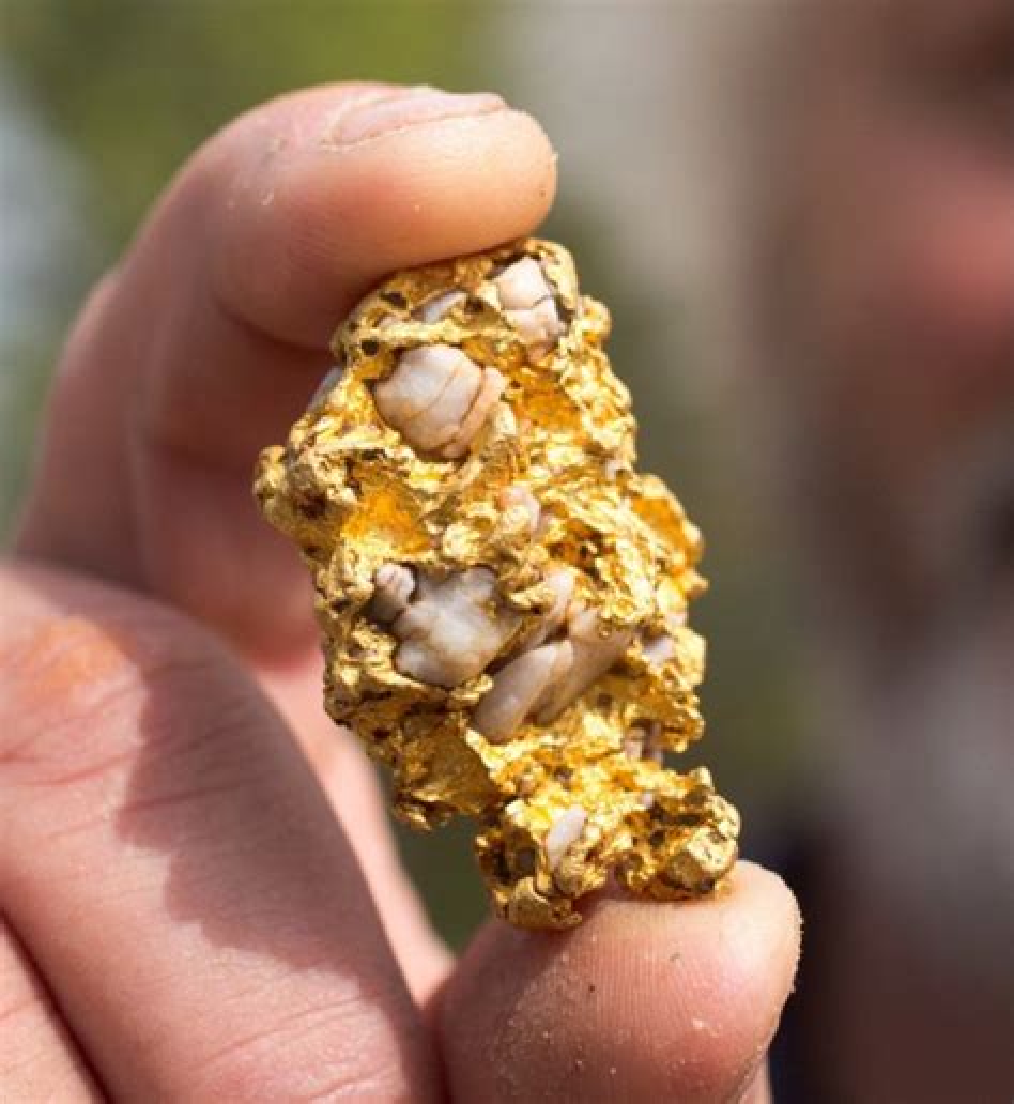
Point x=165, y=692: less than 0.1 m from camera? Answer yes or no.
No

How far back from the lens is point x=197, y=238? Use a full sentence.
From where the picture was taken, point x=197, y=238 is about 0.172 m away.

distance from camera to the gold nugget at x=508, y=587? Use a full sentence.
Judging by eye, the gold nugget at x=508, y=587 is 0.141 m from the camera.

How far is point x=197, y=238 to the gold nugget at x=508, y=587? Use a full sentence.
The distance from point x=197, y=238 to the gold nugget at x=508, y=587 is 0.048 m.

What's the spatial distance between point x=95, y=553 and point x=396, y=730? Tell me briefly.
The 3D distance between point x=95, y=553 and point x=396, y=730 comes to 0.062 m.

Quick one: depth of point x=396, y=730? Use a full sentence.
From where the picture was taken, point x=396, y=730 is about 0.144 m away.

